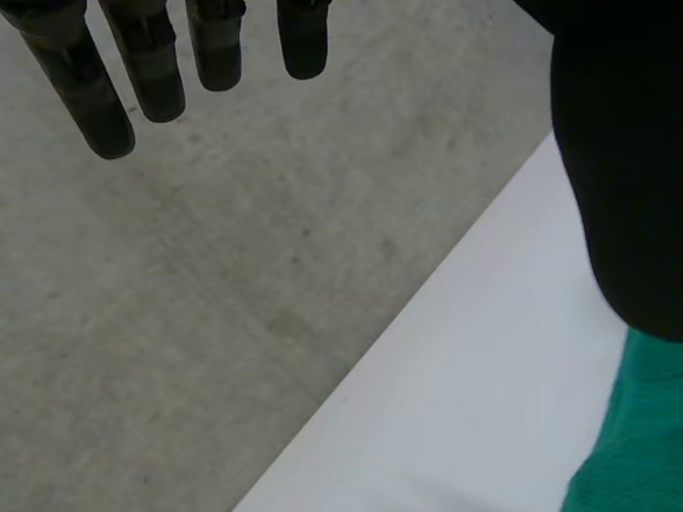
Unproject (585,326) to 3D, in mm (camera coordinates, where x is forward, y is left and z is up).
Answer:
(397, -179, -52)

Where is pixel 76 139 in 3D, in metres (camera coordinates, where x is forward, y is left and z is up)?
(0.608, 0.307, 0.135)

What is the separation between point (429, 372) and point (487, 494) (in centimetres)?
19.3

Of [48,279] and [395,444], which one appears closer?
[395,444]

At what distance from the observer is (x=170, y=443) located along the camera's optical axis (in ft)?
1.952

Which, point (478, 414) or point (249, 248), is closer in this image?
point (478, 414)

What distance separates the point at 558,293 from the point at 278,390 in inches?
13.89

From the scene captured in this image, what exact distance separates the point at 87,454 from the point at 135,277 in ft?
0.655

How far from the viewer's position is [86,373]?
22.52 inches

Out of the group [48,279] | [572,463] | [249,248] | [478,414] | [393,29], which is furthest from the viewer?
[393,29]

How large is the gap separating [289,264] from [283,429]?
20.6cm

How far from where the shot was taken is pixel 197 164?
2.169 ft

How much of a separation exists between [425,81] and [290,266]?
366 millimetres

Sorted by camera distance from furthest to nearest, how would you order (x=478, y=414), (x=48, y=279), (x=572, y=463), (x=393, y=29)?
(x=393, y=29), (x=48, y=279), (x=478, y=414), (x=572, y=463)

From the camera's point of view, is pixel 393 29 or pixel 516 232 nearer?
pixel 516 232

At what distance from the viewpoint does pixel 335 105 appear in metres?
0.753

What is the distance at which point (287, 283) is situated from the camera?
0.683 meters

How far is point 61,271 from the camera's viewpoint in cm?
57.9

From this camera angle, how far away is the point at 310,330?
685 mm

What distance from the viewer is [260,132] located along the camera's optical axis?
0.702 meters

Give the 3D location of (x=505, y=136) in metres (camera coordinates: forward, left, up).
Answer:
(0.869, -0.262, 0.191)

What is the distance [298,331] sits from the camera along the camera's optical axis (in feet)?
2.225

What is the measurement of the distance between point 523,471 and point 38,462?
19.14 inches
